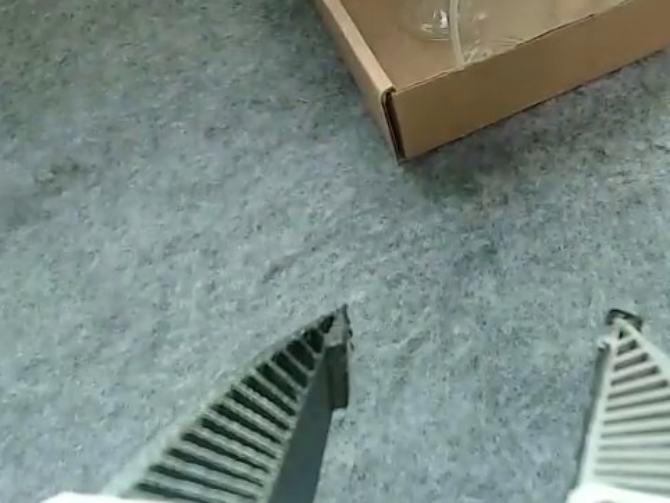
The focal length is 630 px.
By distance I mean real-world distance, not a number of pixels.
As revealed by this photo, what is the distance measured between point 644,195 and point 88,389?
21.2cm

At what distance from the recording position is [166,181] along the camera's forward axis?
0.899 feet

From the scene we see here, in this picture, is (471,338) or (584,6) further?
(584,6)

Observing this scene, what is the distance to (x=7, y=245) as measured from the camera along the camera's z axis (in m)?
0.278

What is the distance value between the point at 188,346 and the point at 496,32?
18.4 cm

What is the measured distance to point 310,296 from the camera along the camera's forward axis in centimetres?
23.2

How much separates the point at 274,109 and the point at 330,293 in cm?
9.7

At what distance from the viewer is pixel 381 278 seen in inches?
8.97

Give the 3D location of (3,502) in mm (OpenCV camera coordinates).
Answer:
(-113, 86, 223)

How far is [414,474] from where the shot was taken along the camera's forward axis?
0.638 ft

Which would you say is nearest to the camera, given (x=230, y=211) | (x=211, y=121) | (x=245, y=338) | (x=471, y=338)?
(x=471, y=338)

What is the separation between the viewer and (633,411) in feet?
0.302

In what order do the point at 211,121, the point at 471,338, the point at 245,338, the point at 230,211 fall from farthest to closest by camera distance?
the point at 211,121
the point at 230,211
the point at 245,338
the point at 471,338

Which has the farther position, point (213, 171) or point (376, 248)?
point (213, 171)

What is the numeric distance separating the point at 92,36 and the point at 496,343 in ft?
0.863

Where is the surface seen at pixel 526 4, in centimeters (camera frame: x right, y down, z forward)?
(8.5, -10.9, 27.3)

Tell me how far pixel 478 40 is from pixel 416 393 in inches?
6.17

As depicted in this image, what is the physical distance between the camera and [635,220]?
0.215m

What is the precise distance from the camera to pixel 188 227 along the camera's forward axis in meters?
0.260

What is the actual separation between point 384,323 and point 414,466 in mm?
48

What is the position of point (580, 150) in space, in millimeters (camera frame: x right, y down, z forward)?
(93, -38, 233)

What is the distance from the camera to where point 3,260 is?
0.275 m

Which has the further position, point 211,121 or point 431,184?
point 211,121
